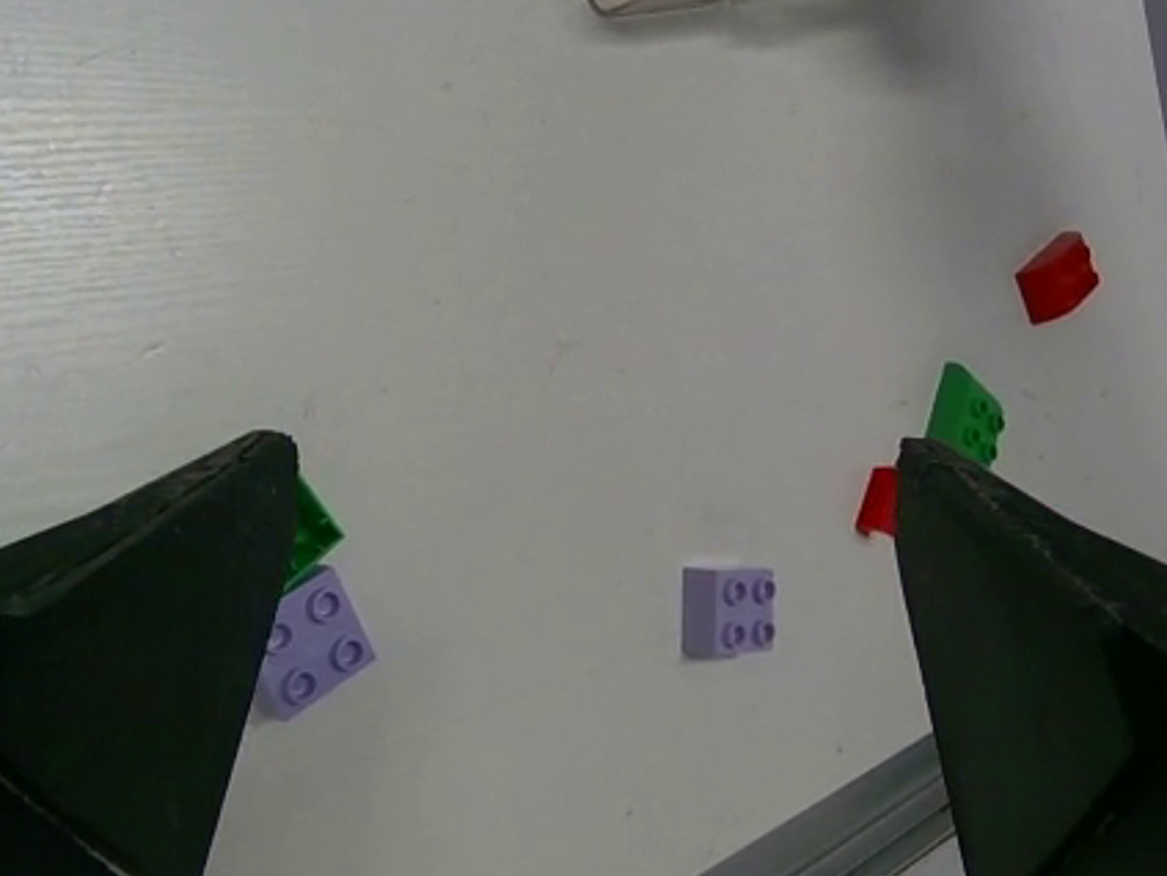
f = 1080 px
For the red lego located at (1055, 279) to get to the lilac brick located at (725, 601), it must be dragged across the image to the left.
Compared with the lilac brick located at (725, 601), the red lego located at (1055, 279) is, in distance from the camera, farther.
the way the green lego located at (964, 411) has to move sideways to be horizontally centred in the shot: left.
